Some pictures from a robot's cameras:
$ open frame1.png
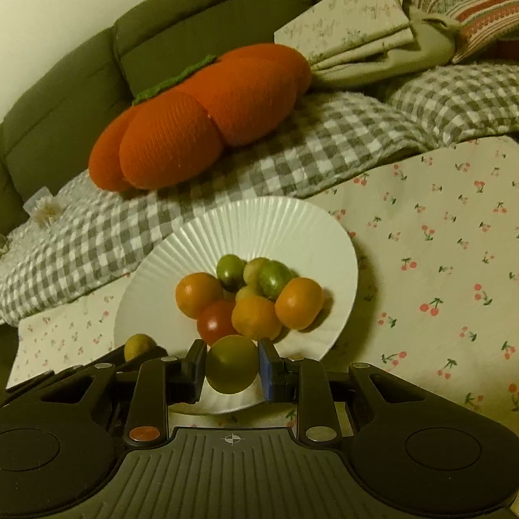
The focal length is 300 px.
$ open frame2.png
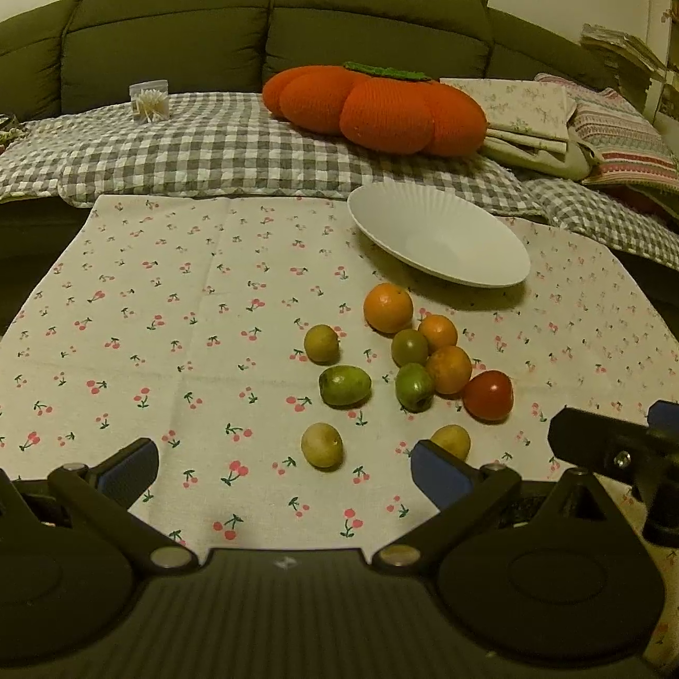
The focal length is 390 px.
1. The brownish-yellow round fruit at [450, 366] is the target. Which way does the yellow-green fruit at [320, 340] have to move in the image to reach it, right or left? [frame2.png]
right
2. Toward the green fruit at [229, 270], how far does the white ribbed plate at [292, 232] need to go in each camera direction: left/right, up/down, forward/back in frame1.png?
left by 2.1 inches, down by 1.3 inches and forward by 0.1 inches
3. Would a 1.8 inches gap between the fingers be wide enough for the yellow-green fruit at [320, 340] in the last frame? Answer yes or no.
yes
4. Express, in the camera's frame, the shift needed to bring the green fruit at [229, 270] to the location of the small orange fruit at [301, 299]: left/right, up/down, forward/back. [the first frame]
right by 1.7 inches, down by 0.7 inches and back by 3.1 inches
